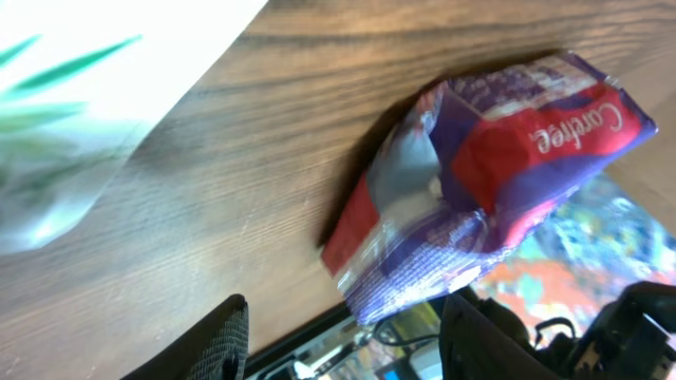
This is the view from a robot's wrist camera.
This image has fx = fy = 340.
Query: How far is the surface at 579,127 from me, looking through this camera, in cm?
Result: ~12.6 centimeters
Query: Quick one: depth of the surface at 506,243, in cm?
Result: ~11.3 centimeters
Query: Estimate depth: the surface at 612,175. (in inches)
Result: ~30.5 inches
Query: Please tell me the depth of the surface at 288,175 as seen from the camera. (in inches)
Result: ~4.6 inches
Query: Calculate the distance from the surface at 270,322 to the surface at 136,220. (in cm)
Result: ~21.6 centimeters
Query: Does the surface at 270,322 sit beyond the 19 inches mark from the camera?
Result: nope
